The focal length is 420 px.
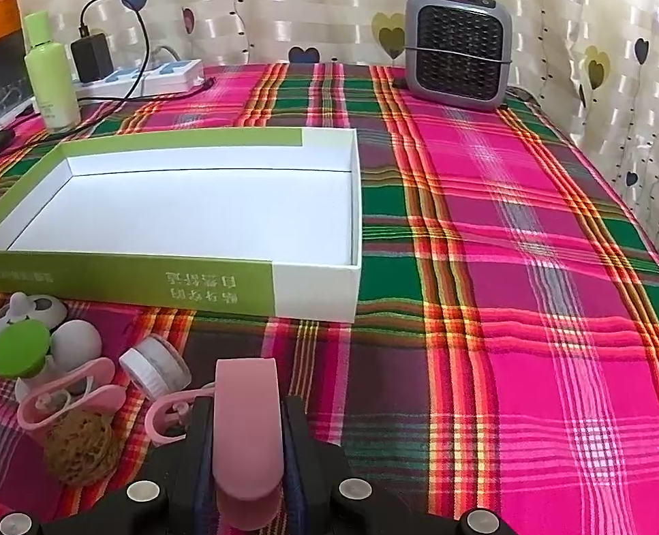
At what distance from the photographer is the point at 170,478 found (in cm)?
7.5

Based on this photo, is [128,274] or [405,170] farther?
[405,170]

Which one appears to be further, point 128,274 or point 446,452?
point 128,274

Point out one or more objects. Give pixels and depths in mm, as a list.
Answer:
- empty tray (317, 294): 188 mm
- pink clip (247, 427): 99 mm

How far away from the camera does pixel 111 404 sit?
14.9 centimetres

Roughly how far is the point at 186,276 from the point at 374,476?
0.398 ft

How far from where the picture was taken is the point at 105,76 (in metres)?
0.485

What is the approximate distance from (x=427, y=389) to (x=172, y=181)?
0.232 m

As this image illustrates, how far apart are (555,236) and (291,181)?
192 mm

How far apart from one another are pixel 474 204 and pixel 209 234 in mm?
182

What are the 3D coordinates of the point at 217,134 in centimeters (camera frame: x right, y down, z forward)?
(-7.8, -9.9, 28.9)

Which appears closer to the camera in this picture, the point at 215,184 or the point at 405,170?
the point at 215,184

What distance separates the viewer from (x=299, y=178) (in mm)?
297

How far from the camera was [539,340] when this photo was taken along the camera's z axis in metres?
0.194

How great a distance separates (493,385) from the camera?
17.4 centimetres

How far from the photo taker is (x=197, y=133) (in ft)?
0.948

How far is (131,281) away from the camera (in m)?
0.190

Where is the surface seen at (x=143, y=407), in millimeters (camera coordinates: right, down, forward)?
(-78, 60, 159)
